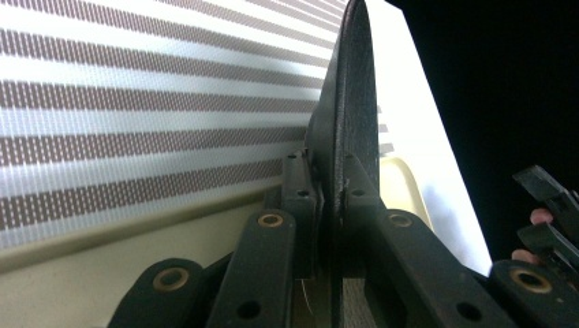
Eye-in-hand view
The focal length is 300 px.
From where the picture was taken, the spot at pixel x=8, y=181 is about 4.2in away.
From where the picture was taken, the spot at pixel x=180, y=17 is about 7.1in away.
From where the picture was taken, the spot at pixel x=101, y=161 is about 5.0in away.
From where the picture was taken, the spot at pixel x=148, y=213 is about 5.3in away.
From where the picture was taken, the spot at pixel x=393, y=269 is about 2.4in away.
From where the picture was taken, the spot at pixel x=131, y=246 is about 4.9in away.
